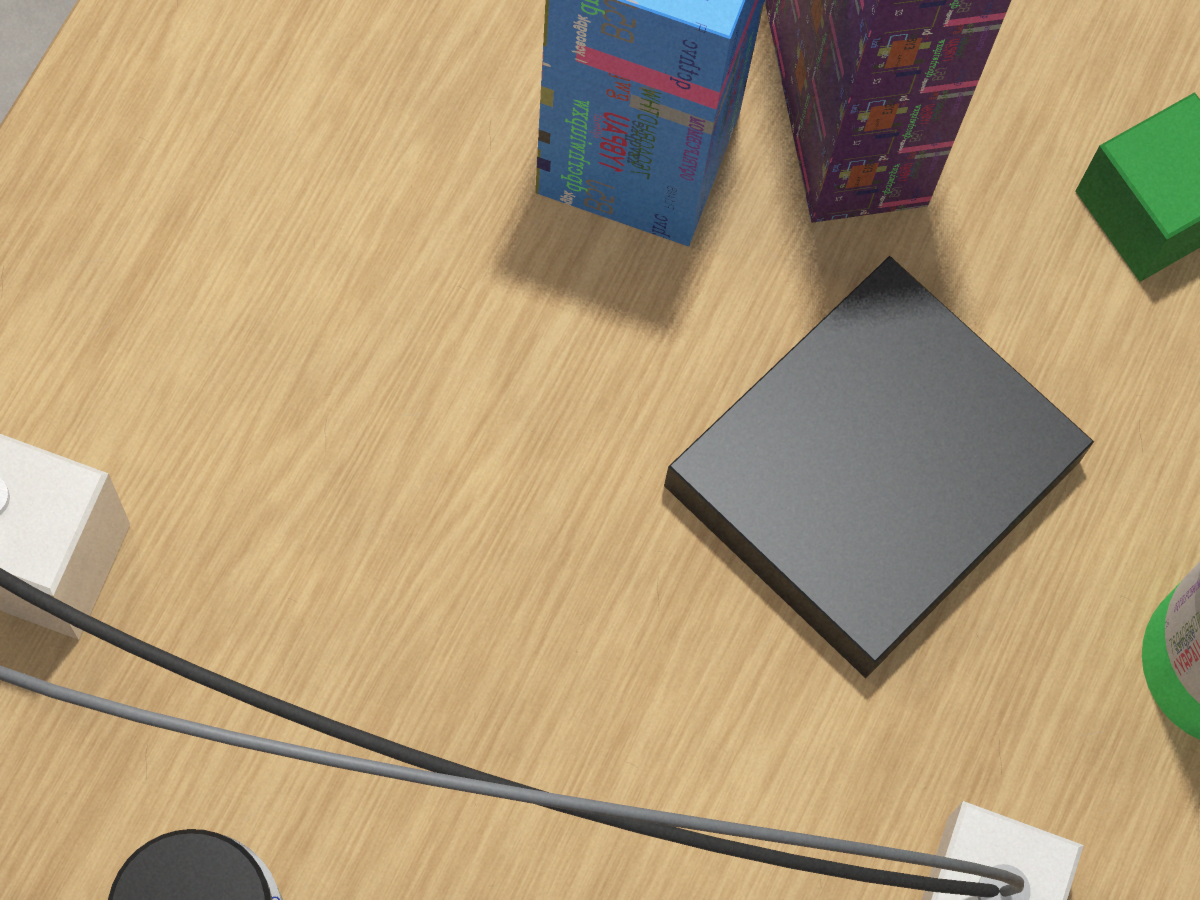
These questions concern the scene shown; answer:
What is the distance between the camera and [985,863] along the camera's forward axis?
3.441 feet

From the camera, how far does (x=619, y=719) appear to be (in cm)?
110.1

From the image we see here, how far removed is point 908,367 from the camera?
112.6 centimetres

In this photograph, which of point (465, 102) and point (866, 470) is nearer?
point (866, 470)

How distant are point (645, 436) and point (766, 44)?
20.0 centimetres

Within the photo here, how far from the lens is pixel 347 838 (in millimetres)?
1080

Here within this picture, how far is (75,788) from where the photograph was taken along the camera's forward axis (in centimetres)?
108.2

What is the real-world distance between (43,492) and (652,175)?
0.946ft

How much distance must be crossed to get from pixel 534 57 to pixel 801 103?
128 mm

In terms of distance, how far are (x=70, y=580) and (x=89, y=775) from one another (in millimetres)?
89

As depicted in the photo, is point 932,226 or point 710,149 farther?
point 932,226

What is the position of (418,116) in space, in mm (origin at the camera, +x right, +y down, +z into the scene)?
(-82, -152, 1186)

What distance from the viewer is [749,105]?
1.20m

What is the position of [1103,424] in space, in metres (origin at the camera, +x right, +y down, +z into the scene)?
(0.223, -0.011, 1.153)

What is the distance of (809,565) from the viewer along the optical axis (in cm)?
109.6

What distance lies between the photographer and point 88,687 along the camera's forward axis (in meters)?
1.09
